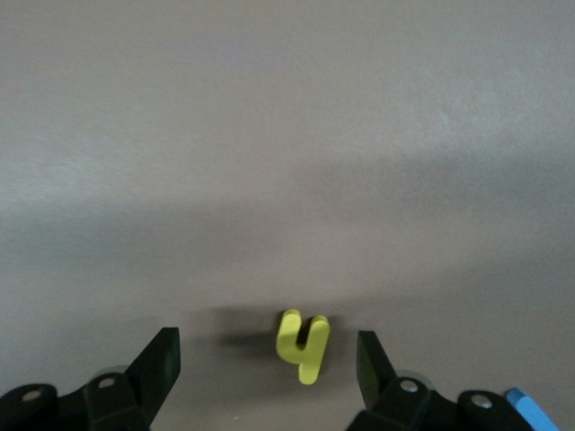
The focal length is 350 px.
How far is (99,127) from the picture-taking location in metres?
0.162

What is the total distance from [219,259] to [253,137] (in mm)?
61

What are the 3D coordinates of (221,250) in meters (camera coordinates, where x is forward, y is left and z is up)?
(0.170, 0.033, -0.015)

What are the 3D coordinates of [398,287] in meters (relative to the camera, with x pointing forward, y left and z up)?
(0.172, -0.053, -0.034)

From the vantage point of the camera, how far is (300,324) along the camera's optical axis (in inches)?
6.57

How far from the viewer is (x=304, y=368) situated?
0.168 meters

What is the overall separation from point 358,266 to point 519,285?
8.2cm

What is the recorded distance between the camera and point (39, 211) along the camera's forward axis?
0.167 meters

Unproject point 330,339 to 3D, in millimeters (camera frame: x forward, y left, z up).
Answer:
(175, -20, -61)

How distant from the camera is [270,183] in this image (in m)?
0.166

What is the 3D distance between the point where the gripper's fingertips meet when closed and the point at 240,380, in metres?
0.029

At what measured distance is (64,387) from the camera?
0.178 metres

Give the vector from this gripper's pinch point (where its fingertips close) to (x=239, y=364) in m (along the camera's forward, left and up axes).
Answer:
(0.012, 0.016, -0.012)

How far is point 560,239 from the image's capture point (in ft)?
0.555

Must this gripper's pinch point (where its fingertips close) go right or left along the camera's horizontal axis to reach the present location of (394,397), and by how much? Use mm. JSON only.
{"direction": "right", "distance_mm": 42}

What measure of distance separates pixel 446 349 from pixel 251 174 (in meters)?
0.132

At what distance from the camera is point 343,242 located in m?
0.169

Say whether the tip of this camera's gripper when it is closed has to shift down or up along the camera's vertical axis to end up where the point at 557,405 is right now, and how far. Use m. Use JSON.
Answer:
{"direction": "down", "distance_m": 0.035}

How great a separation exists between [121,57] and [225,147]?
6.3 centimetres

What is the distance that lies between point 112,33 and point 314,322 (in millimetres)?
164

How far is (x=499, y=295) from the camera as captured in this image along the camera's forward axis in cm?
17.3

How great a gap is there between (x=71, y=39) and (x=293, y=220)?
132mm
